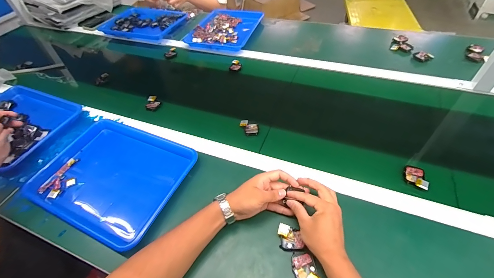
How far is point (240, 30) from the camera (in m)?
0.969
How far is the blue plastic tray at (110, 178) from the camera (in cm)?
55.6
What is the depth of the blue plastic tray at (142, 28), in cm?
110.1
